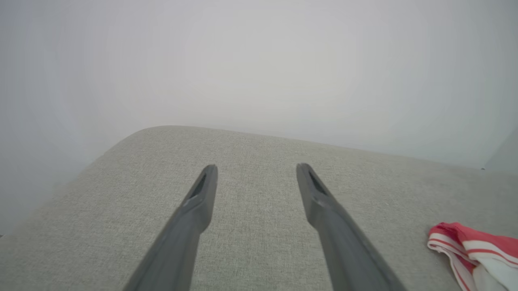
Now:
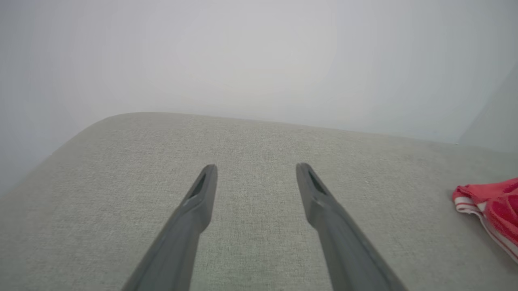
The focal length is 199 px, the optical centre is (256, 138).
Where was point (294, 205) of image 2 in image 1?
hidden
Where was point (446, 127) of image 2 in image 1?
[472, 151]
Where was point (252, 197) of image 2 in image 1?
[277, 212]
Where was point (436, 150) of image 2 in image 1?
[459, 175]
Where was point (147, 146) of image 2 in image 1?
[181, 159]
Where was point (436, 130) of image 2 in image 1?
[461, 154]
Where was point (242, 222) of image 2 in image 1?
[268, 235]
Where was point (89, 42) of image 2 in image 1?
[131, 61]
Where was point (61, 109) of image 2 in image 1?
[101, 119]
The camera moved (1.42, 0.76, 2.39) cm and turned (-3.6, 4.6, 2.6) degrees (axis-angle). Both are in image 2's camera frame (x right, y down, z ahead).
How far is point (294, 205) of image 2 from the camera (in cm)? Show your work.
Same point in image 1: hidden, so can't triangulate
Depth ≈ 21.7 cm
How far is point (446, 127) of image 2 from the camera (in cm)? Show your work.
Same point in image 1: (472, 151)
Lens distortion: too large to triangulate
Depth ≈ 61.2 cm
